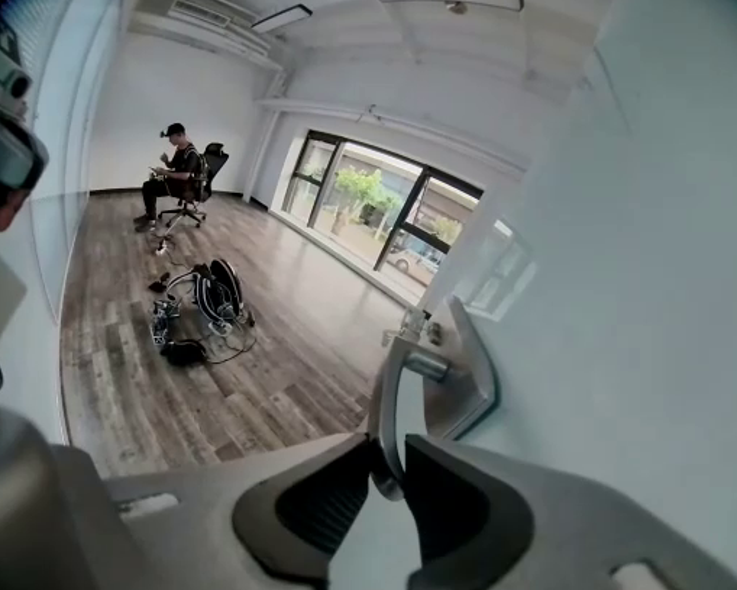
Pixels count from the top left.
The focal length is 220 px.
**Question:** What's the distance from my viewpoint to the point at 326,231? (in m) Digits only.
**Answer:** 3.918

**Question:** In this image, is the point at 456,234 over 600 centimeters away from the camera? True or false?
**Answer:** false

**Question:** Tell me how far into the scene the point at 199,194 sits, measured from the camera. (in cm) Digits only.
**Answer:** 234.9

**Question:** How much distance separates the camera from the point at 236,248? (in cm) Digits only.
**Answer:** 245.1

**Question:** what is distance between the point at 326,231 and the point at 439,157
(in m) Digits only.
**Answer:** 2.228

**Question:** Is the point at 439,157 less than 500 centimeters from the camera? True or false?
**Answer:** true

